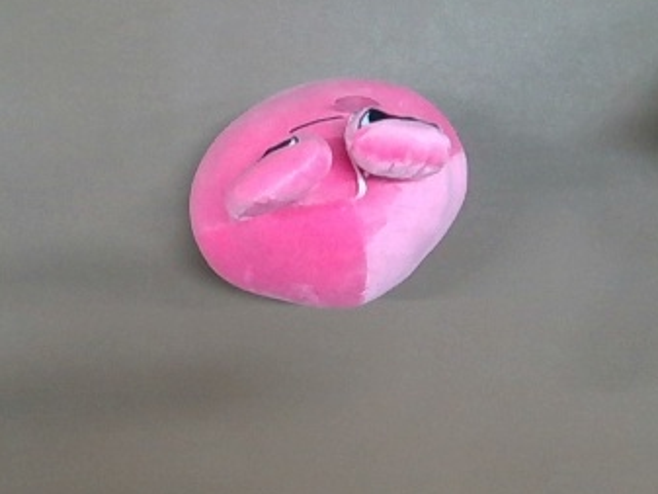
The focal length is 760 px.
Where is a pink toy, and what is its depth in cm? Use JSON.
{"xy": [329, 186], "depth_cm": 43.2}
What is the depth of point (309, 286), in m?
0.49
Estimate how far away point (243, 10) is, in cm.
56.0
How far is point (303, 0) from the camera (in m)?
0.56
